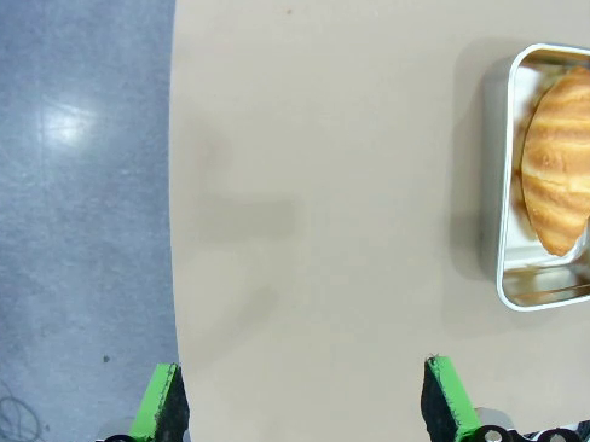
foreground pick, the spot at pixel (x=368, y=144) vs the spot at pixel (x=100, y=313)	spot at pixel (x=368, y=144)
range to the spot at pixel (x=77, y=156) (centimeters)	114
the spot at pixel (x=233, y=210) distance from viewpoint (centimeters)	32
the spot at pixel (x=304, y=263) or the spot at pixel (x=11, y=133) in front	spot at pixel (x=304, y=263)
the spot at pixel (x=155, y=76) camera distance (centimeters)	110
Distance (the spot at pixel (x=304, y=263), the spot at pixel (x=77, y=156)) (centimeters)	105
